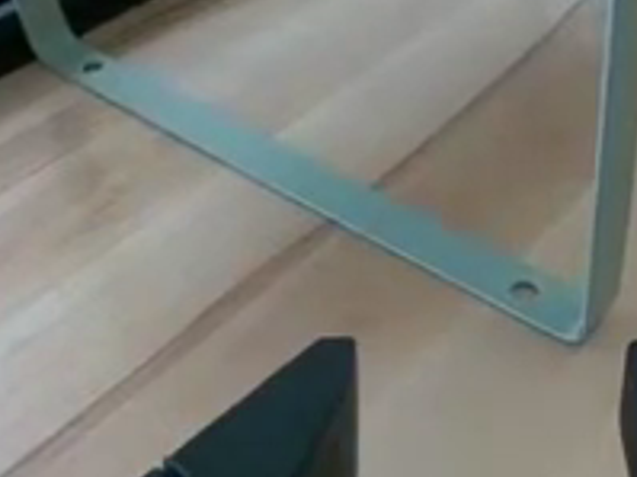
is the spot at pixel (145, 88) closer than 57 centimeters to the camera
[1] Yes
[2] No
[1]
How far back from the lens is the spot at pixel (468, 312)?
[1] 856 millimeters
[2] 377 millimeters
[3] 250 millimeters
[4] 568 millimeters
[3]
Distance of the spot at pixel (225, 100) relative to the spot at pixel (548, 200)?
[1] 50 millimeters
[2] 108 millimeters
[2]
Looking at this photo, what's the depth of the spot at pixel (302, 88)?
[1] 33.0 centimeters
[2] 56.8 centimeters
[1]
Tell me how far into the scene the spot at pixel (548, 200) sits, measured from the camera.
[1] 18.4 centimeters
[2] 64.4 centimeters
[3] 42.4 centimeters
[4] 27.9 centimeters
[4]
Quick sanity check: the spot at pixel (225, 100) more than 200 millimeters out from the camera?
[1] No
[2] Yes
[2]
